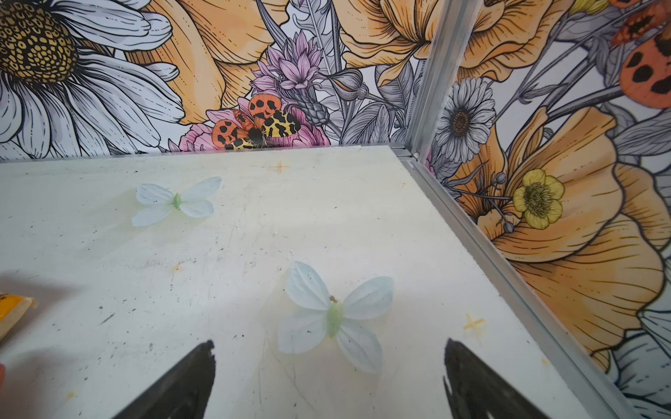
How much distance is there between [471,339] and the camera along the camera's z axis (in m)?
0.200

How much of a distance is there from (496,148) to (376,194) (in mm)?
176

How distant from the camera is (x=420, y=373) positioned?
0.592 ft

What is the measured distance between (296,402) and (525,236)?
0.320 metres

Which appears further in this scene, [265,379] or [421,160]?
[421,160]

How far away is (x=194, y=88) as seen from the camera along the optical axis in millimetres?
359

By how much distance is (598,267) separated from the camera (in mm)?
231

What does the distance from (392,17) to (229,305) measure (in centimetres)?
42.5

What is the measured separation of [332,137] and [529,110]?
0.293 metres

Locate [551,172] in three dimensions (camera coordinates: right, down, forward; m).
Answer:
(0.250, -0.052, 0.264)

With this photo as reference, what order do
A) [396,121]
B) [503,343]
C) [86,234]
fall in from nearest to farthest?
1. [503,343]
2. [86,234]
3. [396,121]

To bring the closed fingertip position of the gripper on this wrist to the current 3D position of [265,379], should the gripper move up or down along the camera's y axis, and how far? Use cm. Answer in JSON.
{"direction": "down", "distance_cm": 5.7}

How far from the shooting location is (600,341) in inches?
9.21

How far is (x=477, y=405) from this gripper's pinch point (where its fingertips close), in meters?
0.052

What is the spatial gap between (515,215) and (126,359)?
43.1cm

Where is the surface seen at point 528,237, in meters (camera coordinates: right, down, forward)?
(0.251, 0.018, 0.295)

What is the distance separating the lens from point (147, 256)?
240 millimetres

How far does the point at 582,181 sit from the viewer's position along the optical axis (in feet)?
0.779

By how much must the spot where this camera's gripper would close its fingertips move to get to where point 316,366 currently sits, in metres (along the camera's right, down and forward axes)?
(-0.008, 0.053, 0.085)

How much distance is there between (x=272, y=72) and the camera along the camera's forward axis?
0.366 meters

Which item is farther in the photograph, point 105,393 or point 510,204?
point 510,204

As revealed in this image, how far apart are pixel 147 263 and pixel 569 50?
1.536 ft

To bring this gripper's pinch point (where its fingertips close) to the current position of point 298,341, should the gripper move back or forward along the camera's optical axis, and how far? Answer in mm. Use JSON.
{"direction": "forward", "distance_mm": 97}

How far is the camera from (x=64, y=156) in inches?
15.10

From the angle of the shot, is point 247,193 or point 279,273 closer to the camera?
point 279,273

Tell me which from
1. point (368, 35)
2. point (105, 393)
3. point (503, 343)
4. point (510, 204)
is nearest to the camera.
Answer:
point (105, 393)

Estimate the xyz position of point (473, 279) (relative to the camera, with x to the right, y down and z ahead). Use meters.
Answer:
(0.149, 0.056, 0.243)
